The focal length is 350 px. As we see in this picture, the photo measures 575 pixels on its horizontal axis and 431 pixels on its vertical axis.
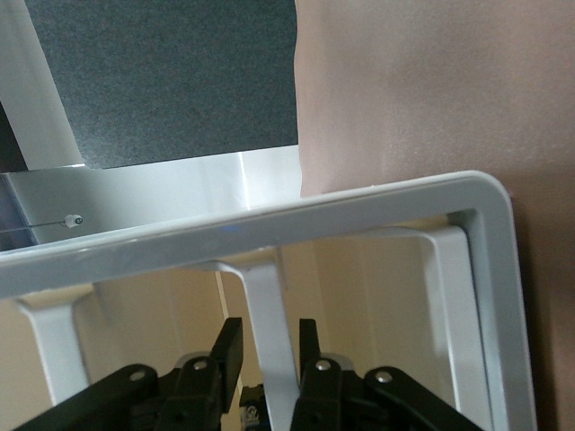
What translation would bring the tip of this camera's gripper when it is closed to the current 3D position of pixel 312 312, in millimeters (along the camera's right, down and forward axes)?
(29, 16, 128)

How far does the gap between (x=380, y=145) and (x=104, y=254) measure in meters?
0.188

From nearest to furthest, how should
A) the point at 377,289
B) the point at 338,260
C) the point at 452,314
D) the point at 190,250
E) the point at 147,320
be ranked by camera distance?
the point at 190,250
the point at 452,314
the point at 147,320
the point at 377,289
the point at 338,260

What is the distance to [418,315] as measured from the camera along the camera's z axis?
0.494 ft

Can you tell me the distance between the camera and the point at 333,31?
303 millimetres

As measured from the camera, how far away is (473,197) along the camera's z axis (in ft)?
0.371

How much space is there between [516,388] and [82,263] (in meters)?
0.149

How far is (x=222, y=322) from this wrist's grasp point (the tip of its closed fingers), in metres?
0.082

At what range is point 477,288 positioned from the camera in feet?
0.394

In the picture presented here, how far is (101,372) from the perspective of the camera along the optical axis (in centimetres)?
11.9

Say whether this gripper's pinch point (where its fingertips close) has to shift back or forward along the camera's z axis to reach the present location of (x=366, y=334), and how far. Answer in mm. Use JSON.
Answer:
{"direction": "forward", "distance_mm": 64}

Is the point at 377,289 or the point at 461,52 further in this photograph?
the point at 377,289

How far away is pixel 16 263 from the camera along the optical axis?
102mm

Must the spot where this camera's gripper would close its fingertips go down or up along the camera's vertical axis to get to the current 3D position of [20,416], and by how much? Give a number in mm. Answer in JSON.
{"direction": "down", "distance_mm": 20}

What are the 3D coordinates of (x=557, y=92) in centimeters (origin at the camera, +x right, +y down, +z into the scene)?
(7.9, -3.8, 10.2)

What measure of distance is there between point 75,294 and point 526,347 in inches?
6.07

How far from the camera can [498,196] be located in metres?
0.115

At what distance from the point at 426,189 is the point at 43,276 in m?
0.119

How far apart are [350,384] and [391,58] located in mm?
177

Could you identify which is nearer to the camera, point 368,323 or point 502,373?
point 502,373

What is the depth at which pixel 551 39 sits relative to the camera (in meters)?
0.102

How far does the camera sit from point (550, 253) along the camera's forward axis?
113mm

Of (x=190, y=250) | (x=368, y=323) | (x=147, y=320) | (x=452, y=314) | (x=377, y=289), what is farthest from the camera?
(x=368, y=323)

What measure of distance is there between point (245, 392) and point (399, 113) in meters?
0.181

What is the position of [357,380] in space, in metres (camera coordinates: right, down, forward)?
(0.023, 0.055, 0.118)

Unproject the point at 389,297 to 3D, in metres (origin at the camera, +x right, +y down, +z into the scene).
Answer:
(0.052, 0.041, 0.182)
